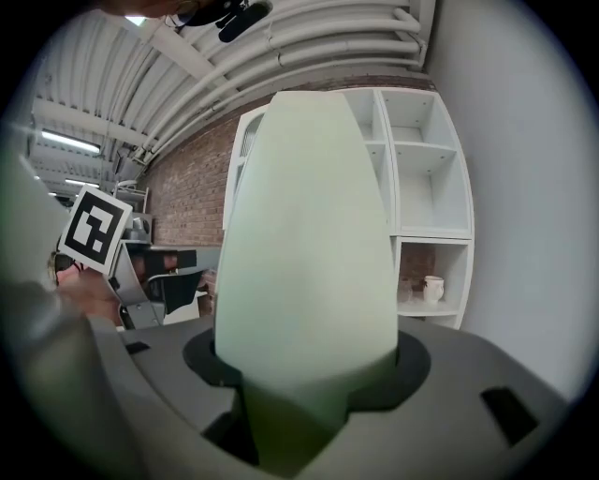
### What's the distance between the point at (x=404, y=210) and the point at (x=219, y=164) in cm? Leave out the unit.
144.4

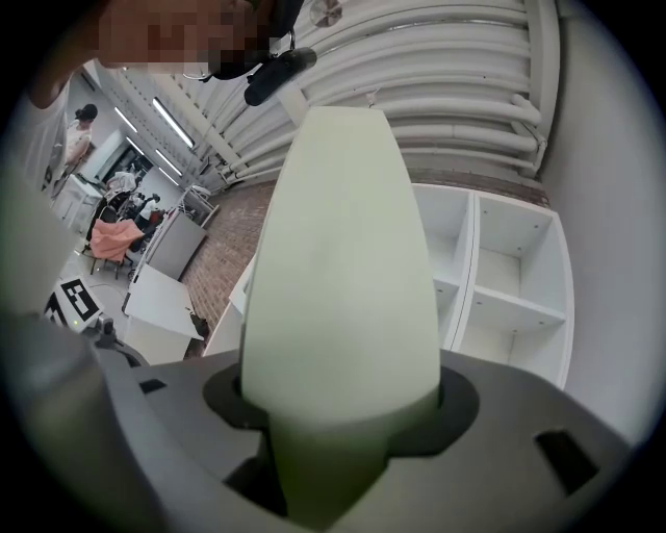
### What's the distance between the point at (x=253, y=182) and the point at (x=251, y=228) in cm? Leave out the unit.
142.8

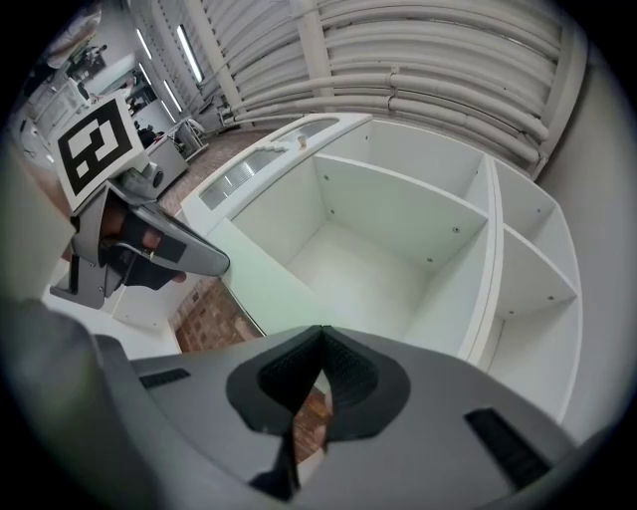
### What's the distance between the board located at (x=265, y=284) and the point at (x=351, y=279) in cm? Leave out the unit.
31.2

